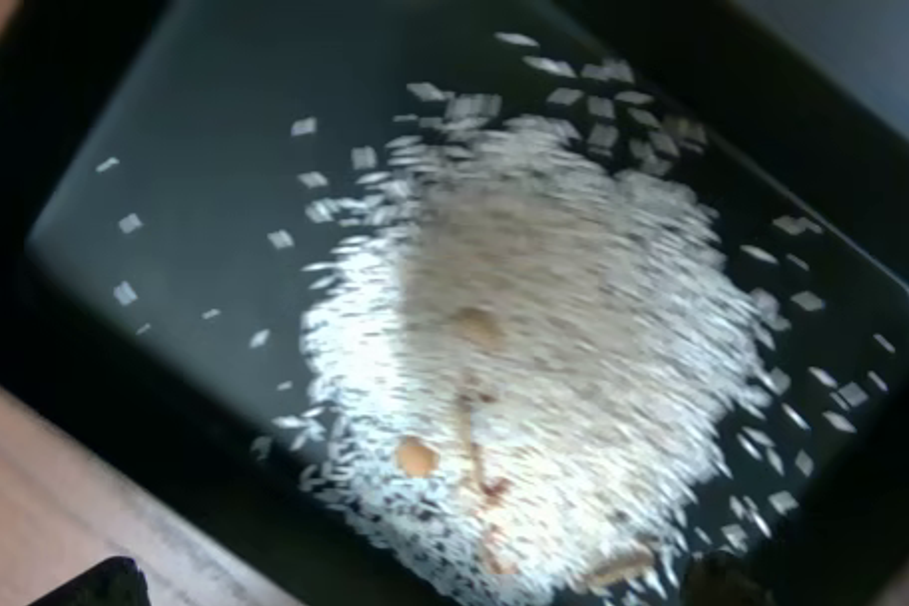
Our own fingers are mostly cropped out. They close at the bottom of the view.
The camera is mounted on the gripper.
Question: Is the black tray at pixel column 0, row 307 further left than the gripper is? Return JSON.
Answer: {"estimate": true}

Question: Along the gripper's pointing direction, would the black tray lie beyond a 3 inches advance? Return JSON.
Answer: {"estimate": true}

